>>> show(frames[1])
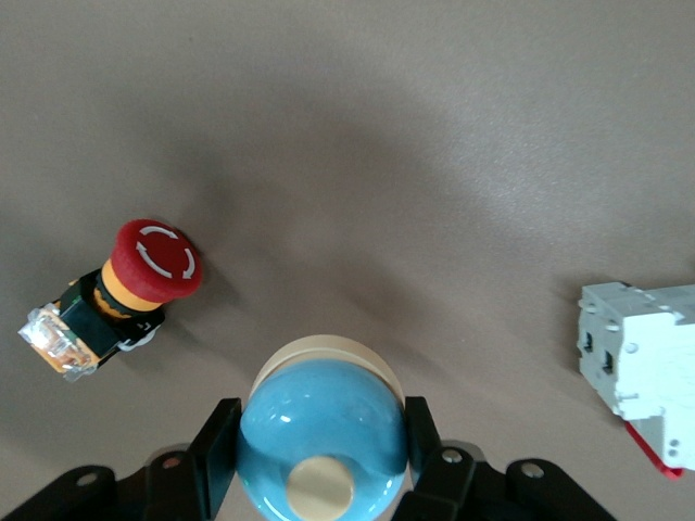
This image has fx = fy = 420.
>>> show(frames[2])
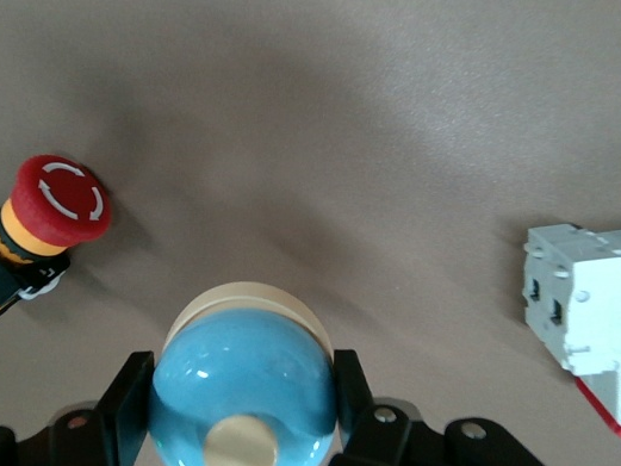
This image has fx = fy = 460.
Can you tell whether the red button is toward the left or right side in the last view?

left

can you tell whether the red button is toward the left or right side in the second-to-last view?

left

